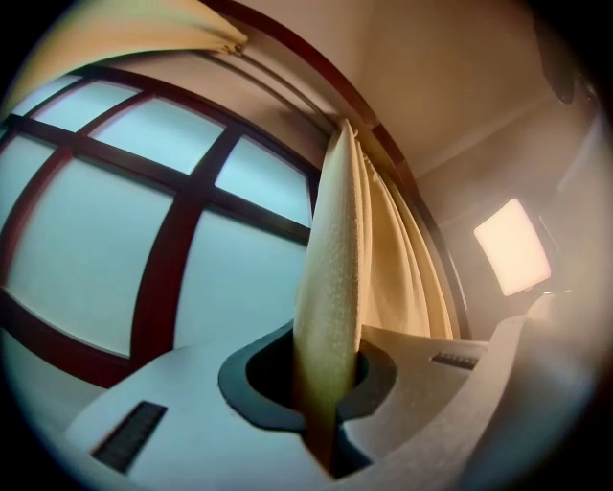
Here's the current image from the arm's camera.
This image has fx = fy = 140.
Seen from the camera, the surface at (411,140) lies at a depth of 100.4 centimeters.
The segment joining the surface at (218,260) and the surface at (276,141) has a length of 41.4 centimeters.
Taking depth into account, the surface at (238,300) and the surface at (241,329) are 4.0 centimeters apart.
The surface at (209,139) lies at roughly 24.2 centimeters from the camera.
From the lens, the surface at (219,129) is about 26.9 centimeters away.
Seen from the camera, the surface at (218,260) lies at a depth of 18.5 centimeters.
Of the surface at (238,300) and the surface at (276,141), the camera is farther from the surface at (276,141).
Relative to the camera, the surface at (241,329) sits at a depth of 17.0 centimeters.
